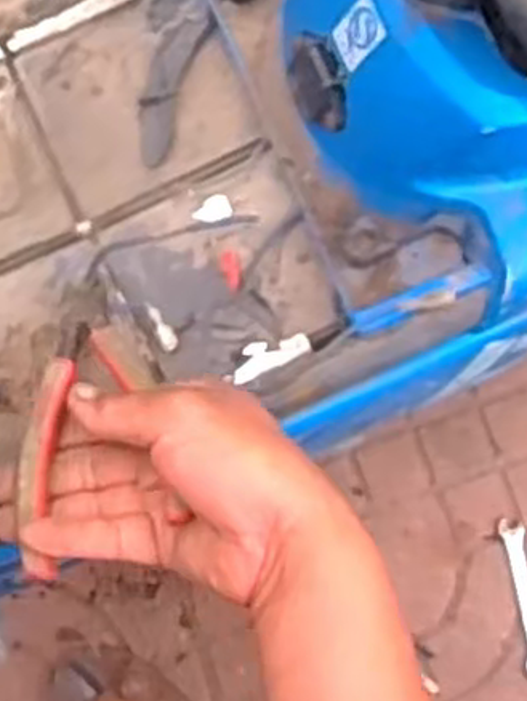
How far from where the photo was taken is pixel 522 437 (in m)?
0.766

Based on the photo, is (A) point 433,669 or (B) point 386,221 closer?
(B) point 386,221

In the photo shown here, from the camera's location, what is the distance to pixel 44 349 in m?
0.558

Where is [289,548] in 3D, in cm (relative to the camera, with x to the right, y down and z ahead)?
(1.0, 8.0, 43.1)

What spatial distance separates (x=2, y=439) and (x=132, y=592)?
260mm

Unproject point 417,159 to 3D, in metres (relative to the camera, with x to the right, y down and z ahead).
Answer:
(0.072, -0.087, 0.512)

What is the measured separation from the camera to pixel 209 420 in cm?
44.5

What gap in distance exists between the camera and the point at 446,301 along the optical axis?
52.1cm

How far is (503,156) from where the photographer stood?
0.496 m

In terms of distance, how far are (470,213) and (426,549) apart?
31.1 centimetres

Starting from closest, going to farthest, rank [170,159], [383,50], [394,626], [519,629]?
[394,626] → [383,50] → [170,159] → [519,629]

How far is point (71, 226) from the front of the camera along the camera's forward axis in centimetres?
59.0

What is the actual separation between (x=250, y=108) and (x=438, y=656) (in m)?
0.398

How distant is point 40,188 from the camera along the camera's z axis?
593mm

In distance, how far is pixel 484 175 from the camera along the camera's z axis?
0.507 meters

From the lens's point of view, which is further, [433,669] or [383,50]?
[433,669]

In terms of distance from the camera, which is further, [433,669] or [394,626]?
[433,669]

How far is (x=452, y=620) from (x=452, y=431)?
13.8 cm

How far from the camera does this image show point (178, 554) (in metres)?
0.493

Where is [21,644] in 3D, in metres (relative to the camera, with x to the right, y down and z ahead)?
(-0.173, 0.210, 0.771)

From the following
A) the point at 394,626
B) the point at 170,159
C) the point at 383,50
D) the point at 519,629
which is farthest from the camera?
the point at 519,629

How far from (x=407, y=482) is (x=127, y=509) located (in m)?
0.311

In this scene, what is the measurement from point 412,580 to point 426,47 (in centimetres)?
39.5
